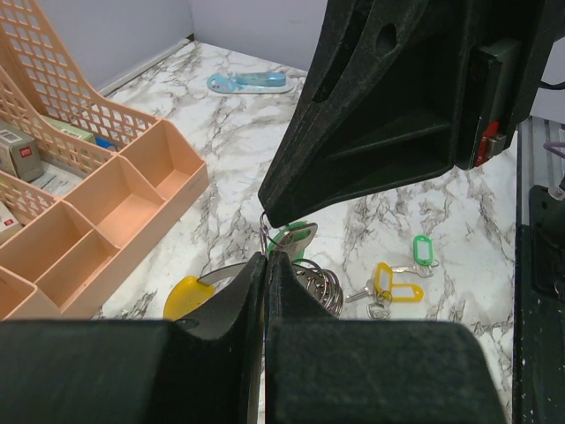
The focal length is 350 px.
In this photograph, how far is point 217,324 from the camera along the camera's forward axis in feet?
0.241

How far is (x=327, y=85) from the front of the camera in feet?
0.411

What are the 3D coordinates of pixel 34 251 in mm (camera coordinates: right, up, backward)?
(-247, -34, -336)

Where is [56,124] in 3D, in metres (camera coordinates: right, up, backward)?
(-0.311, 0.124, -0.465)

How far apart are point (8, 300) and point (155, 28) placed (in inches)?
24.43

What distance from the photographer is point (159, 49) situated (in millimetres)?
751

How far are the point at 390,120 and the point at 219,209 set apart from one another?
0.356m

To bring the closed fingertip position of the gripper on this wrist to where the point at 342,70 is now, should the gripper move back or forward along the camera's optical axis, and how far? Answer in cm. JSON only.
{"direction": "back", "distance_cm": 2.7}

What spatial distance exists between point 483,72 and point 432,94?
0.020m

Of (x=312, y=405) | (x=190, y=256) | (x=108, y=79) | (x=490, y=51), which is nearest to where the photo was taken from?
(x=312, y=405)

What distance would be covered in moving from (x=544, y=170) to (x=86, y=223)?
66.6cm

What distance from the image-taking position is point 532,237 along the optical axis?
1.503 ft

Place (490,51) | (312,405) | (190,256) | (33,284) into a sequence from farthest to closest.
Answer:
(190,256) → (33,284) → (490,51) → (312,405)

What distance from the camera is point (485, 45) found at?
110 mm

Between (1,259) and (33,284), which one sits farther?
(1,259)

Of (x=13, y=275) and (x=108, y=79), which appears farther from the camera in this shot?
(x=108, y=79)

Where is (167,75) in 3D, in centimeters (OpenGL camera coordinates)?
(-23.5, 28.0, -68.4)

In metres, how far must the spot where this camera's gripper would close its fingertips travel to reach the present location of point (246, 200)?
0.335

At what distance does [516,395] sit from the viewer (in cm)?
33.6

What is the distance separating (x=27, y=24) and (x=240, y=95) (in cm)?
32.5

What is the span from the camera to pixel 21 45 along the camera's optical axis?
1.501 ft

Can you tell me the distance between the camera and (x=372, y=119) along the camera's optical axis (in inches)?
5.11

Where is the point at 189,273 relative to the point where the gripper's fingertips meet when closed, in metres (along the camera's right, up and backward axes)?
(-0.104, -0.047, -0.251)

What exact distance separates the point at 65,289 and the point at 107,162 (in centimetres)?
14.0

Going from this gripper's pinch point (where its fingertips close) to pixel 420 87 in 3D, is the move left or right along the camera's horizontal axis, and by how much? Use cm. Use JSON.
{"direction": "right", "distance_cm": 5.8}

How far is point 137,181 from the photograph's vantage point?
411mm

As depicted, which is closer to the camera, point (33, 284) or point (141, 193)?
point (33, 284)
